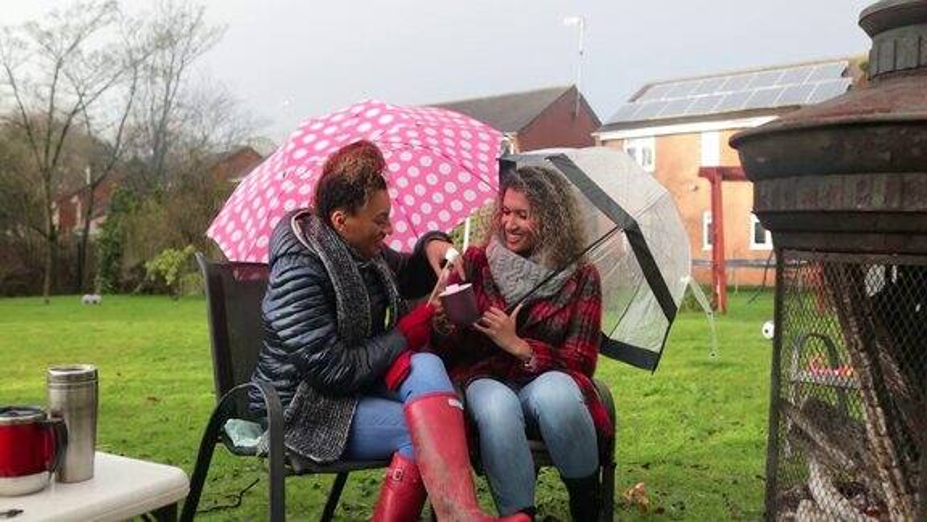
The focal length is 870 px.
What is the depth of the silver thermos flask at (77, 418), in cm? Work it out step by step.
Endpoints: (72, 364), (72, 483)
Physical size ≈ 25.8 cm
Size in pixels = 483 - 364 = 119 px
Depth = focal length * physical size / size in pixels = 870 * 25.8 / 119 = 188.6 cm
